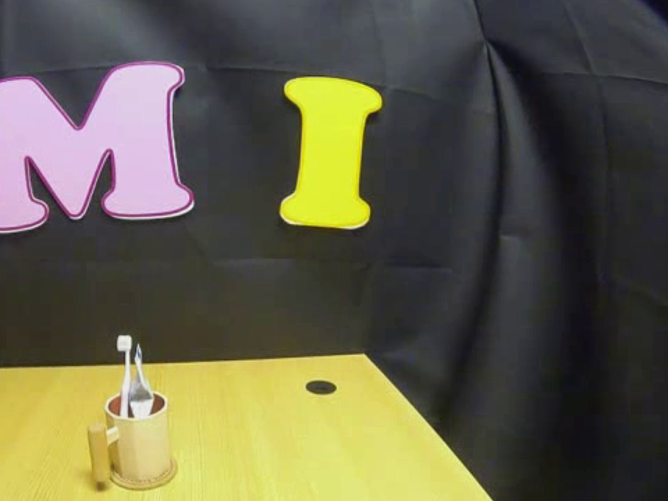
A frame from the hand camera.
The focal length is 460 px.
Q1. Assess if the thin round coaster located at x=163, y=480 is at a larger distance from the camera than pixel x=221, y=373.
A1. no

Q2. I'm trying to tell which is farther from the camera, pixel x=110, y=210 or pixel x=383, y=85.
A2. pixel x=383, y=85

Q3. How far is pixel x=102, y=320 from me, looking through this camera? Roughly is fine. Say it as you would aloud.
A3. twenty-eight inches

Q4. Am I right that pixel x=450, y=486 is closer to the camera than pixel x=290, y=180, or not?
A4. yes

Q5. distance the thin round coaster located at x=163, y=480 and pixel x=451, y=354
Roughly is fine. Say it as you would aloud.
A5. twenty-seven inches

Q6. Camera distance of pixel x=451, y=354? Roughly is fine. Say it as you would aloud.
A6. thirty-seven inches

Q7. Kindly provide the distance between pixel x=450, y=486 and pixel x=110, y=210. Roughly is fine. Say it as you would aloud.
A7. twenty-seven inches

